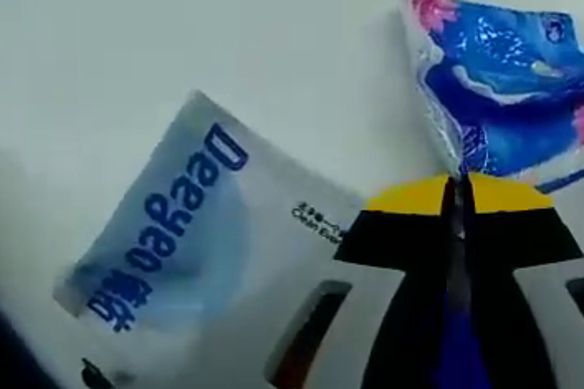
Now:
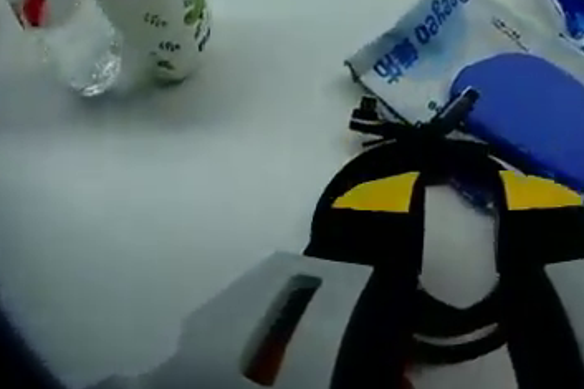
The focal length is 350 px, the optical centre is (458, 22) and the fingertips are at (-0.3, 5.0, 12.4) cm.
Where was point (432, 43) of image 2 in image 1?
[172, 266]
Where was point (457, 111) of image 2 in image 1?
out of view
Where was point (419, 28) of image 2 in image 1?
[132, 254]
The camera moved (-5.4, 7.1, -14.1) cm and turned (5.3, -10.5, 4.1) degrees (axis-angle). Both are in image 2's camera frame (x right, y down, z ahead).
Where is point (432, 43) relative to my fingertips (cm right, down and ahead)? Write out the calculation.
Match in image 1: (172, 266)
Lens distortion: too large to triangulate
Estimated depth ≈ 20.7 cm
Right of the camera = (x - centre x) * depth / focal length = (432 - 458) * 20.7 / 350 = -1.5 cm
Down from the camera = (y - centre y) * depth / focal length = (43 - 22) * 20.7 / 350 = 1.2 cm
Offset = (right, down, depth) - fingertips = (-1.5, 1.2, 20.7) - (-0.3, 5.0, 12.4) = (-1.2, -3.8, 8.3) cm
Would closing now pinch that exact spot? no
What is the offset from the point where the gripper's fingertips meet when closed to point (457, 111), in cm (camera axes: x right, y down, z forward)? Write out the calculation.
Match in image 1: out of view, so can't triangulate
Estimated depth ≈ 16.5 cm
Right of the camera = (x - centre x) * depth / focal length = (457 - 458) * 16.5 / 350 = 0.0 cm
Down from the camera = (y - centre y) * depth / focal length = (111 - 22) * 16.5 / 350 = 4.2 cm
Offset = (right, down, depth) - fingertips = (0.0, 4.2, 16.5) - (-0.3, 5.0, 12.4) = (0.3, -0.8, 4.1) cm
Would closing now pinch that exact spot? no
